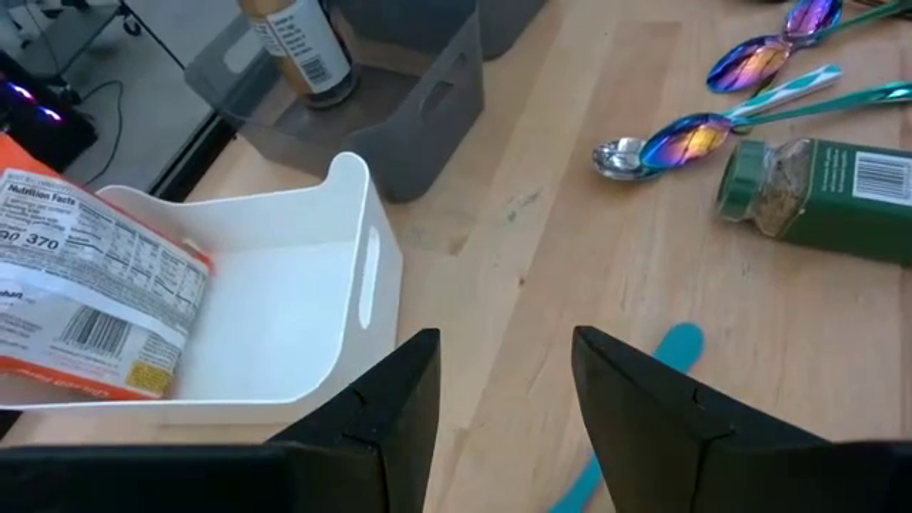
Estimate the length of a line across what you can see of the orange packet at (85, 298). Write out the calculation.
Physical size: about 9.7 cm
Opposite edges: (65, 384), (109, 204)
Apparent size = sqrt((109 - 65)^2 + (384 - 204)^2) = 185 px
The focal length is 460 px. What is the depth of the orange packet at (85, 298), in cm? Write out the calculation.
Distance = focal length * physical size / apparent size = 460 * 9.7 / 185 = 24.1 cm
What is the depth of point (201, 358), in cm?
29.7
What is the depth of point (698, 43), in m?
0.35
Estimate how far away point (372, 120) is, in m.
0.38
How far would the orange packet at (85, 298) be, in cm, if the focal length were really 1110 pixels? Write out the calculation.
Distance = focal length * physical size / apparent size = 1110 * 9.7 / 185 = 58.2 cm
